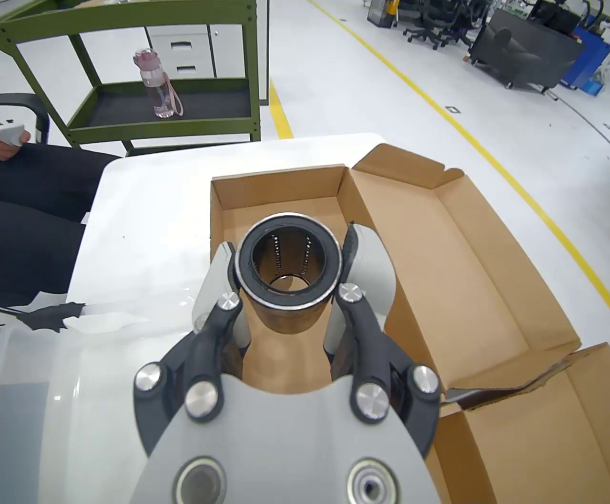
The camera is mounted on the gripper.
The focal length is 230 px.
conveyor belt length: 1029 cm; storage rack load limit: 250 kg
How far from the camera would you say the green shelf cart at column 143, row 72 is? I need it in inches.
Roughly 27.8 inches
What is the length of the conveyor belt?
The conveyor belt is 1029 cm long.
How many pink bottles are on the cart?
There is one pink bottle on the cart.
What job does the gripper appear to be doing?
It seems to be putting a metal cylindrical part into a cardboard box or taking it out.
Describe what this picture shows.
A gripper holds a hollow metal cylinder with a dark rim over an open cardboard box on a white table, with a green cart, a seated person's legs and a workshop floor marked with yellow lines around it.
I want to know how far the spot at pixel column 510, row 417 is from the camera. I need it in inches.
Roughly 7.8 inches
